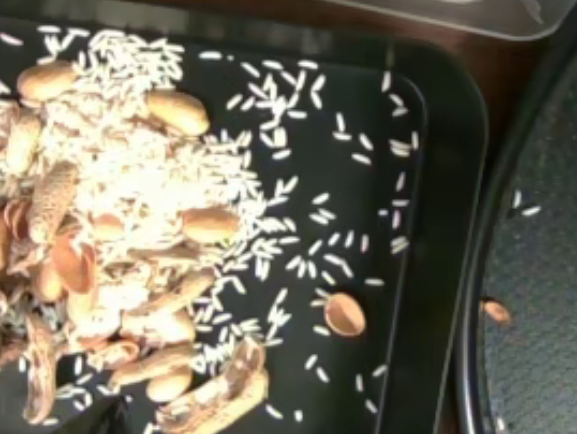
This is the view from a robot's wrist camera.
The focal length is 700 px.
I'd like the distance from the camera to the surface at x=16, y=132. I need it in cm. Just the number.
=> 23.3
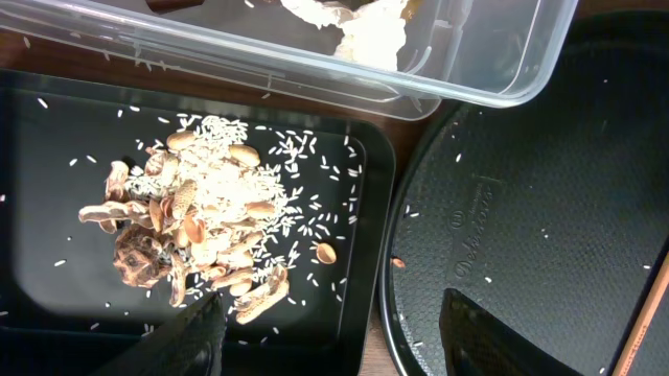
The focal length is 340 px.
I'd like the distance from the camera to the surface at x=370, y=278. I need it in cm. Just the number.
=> 23.9
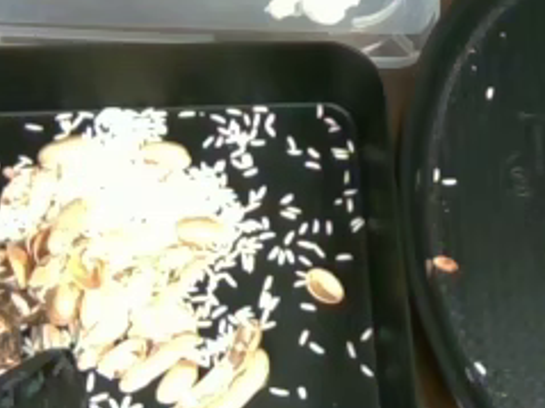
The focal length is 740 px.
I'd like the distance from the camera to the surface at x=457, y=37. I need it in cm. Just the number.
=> 35.3
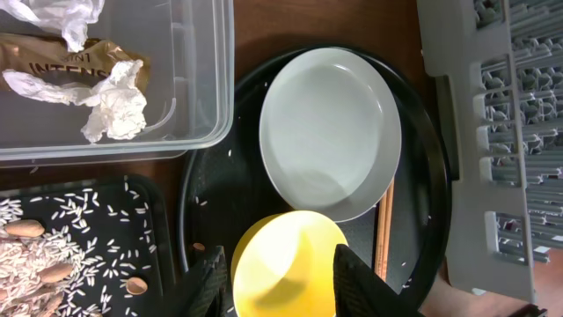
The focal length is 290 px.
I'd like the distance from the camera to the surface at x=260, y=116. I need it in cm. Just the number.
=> 27.2
